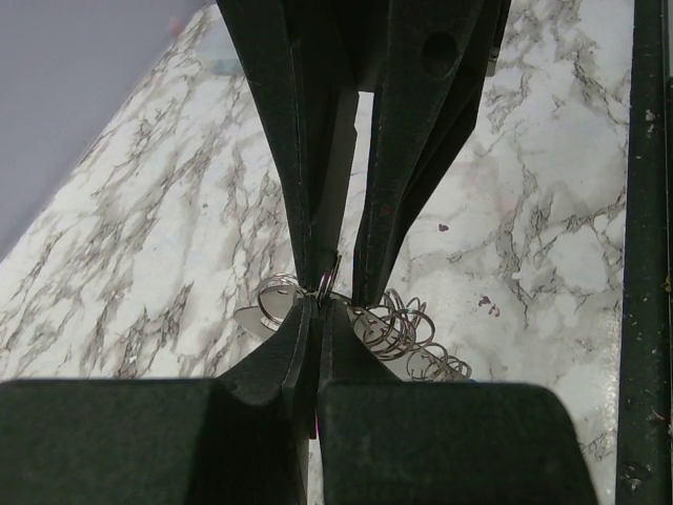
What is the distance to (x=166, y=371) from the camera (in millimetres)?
377

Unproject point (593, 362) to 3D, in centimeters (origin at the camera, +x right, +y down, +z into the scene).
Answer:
(17.3, 7.1, 27.8)

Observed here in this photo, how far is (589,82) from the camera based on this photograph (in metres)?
0.406

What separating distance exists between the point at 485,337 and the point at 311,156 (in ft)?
0.786

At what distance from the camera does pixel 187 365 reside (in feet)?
1.224

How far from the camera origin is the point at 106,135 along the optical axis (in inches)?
25.15

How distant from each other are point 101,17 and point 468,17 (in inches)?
29.79

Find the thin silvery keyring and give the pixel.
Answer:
[327,278]

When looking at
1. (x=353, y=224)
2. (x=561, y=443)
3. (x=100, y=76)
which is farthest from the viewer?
(x=100, y=76)

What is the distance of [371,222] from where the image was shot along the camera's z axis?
0.118 m

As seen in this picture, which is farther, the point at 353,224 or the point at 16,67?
the point at 16,67

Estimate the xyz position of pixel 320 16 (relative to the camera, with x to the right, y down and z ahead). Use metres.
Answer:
(-0.005, -0.065, 0.109)

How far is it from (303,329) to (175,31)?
2.740 ft

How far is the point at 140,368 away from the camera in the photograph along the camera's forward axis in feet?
1.269

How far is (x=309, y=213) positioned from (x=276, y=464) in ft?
0.259

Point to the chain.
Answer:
[405,328]

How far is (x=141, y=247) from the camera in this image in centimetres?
47.6

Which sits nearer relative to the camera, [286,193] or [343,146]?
[286,193]

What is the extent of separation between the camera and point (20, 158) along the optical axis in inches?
22.24
